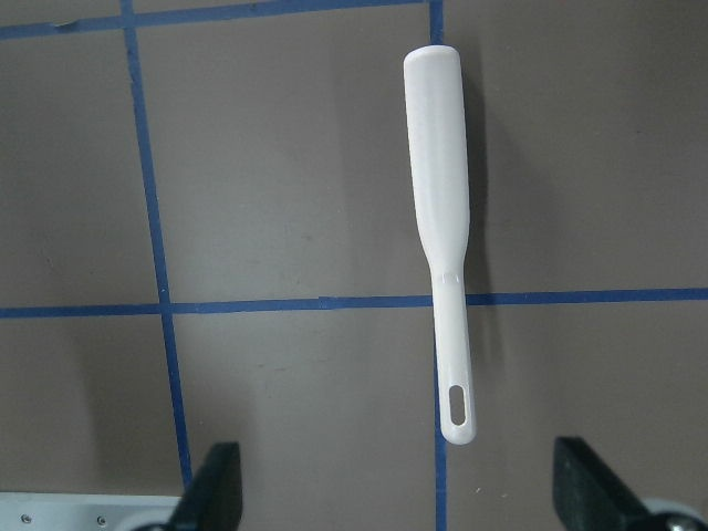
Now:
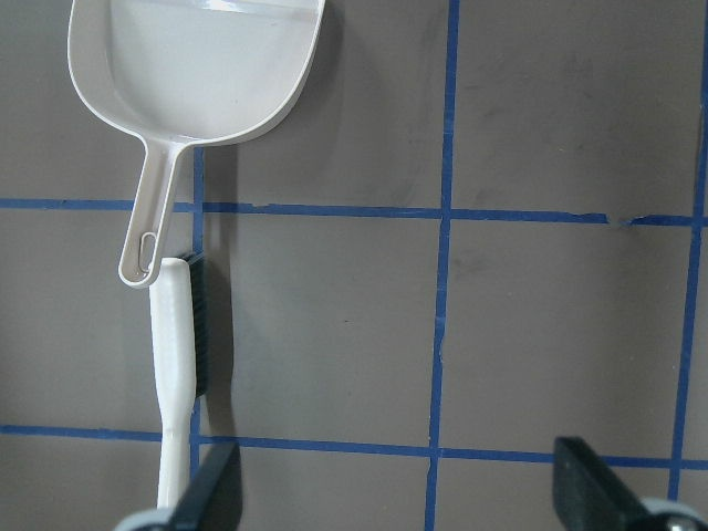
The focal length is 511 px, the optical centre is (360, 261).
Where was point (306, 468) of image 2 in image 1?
[584, 323]
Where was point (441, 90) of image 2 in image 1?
out of view
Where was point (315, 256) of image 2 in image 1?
[600, 44]
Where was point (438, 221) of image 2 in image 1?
out of view
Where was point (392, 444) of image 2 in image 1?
[695, 285]
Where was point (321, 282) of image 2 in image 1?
[607, 80]
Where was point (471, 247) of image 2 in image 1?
out of view
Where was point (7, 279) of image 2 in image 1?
[186, 118]
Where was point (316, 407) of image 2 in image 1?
[599, 247]
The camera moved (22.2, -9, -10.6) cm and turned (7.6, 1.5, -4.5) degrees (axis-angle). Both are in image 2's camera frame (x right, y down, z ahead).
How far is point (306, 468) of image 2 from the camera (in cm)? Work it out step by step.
Match in image 1: (584, 323)
Lens distortion: small
With the camera's turn undone = (584, 323) rotated by (-7.6, -1.5, 4.5) degrees = (566, 410)
Shift in x = 566 - 306 = 260 px
Pixels from centre = 566 - 360 = 206 px
Depth = (focal length * move right - pixels from centre * move ahead) / shift = (511 * 22.2 - 206 * (-10.6)) / 260 = (11344.2 - (-2183.6)) / 260 = 13527.8 / 260 = 52.0 cm
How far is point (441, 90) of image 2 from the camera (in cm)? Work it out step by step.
Match in image 1: out of view, so can't triangulate
Depth ≈ 48.7 cm
